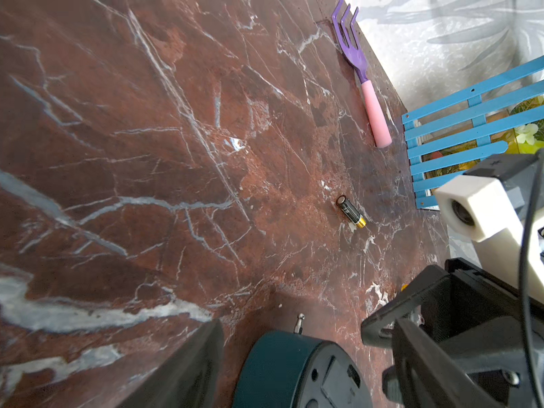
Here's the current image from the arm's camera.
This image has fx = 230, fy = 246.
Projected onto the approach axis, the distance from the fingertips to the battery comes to 17 cm.
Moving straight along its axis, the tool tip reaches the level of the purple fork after 37 cm.
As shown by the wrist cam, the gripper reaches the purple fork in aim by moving up.
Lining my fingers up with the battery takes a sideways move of 4 cm to the right.
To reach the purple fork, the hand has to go right.
